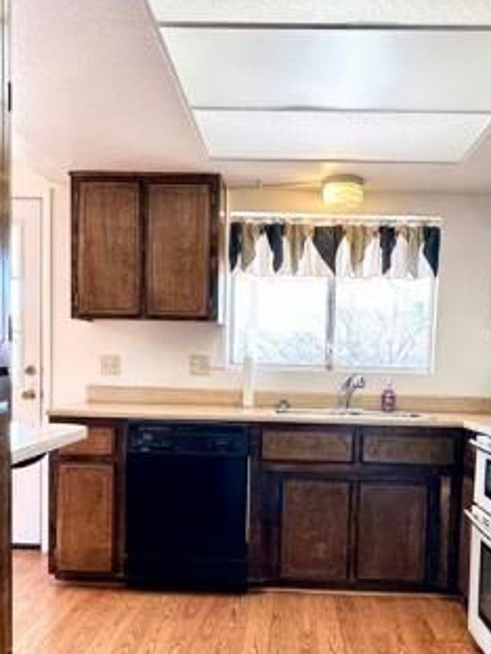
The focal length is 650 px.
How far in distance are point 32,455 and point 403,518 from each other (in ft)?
7.35

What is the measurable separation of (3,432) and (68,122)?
79.5 inches

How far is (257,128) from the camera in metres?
2.92

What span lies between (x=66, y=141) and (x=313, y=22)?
1492mm

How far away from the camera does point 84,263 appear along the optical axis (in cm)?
357

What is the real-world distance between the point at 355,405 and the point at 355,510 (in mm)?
771

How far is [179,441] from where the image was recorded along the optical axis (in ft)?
10.5

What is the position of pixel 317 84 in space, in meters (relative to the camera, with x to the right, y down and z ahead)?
(0.27, -0.84, 2.46)

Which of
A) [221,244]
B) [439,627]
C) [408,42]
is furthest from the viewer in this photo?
[221,244]

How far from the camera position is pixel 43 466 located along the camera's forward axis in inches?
143

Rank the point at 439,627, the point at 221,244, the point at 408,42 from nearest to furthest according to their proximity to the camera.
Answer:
1. the point at 408,42
2. the point at 439,627
3. the point at 221,244

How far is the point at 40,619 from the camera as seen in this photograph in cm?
275

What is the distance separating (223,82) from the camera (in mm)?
2502

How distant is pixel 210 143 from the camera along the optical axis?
10.3 ft

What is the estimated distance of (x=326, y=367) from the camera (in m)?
3.82

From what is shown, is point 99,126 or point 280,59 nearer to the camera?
point 280,59

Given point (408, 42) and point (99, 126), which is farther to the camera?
point (99, 126)

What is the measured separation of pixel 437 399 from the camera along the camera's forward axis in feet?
12.2

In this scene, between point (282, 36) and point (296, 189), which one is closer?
point (282, 36)

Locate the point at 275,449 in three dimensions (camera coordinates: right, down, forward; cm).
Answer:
(16, 63, 320)

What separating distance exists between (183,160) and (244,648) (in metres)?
2.29

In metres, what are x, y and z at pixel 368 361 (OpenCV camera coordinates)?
(0.73, 0.23, 3.81)

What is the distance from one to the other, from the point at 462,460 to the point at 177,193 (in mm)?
1996
